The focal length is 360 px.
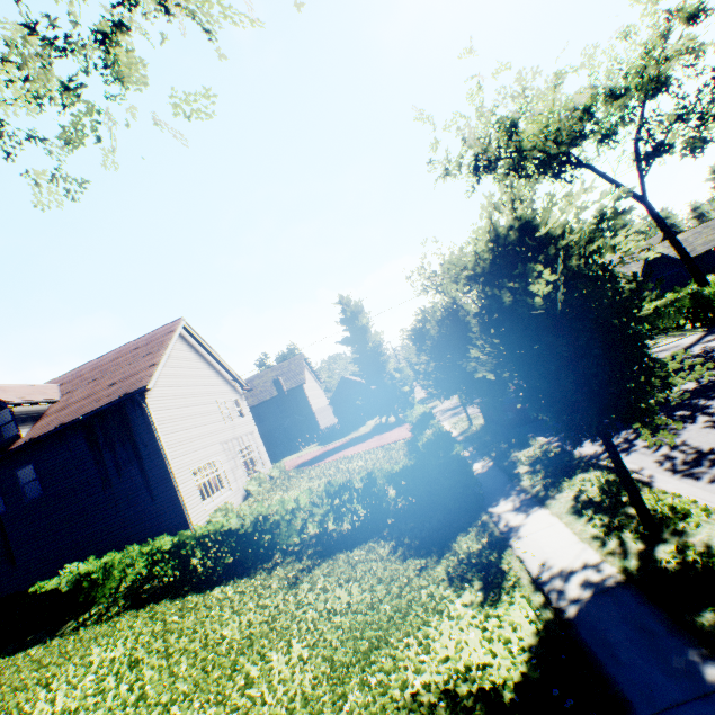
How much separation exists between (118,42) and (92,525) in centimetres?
1799

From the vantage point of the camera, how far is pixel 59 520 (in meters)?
16.2

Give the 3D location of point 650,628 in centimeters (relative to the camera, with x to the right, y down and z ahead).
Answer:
(363, 337, 446)

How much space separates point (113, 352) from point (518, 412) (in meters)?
22.6

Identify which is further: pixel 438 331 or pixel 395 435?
pixel 395 435

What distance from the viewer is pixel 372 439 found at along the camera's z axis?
30112 mm

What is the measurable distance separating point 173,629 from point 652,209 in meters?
32.9

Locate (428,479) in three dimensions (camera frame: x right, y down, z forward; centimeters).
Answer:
(213, 366, 1082)

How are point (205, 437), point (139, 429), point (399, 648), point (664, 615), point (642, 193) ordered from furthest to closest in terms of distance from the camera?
point (642, 193), point (205, 437), point (139, 429), point (399, 648), point (664, 615)

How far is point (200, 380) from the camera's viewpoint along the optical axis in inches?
846

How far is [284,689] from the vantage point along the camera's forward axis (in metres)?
5.56

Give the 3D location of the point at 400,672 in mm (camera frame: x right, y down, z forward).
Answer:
(632, 4659, 5311)

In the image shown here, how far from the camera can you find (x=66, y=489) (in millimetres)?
16296

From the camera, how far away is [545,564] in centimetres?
643

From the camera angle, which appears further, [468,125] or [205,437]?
[468,125]

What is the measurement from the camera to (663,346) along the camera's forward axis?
19165 mm

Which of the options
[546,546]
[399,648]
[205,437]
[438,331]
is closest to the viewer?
[399,648]

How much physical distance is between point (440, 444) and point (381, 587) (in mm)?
5123

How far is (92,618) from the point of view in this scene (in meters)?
11.0

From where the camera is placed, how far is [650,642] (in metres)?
4.30

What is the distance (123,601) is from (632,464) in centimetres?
1527

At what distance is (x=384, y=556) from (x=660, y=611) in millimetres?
5474
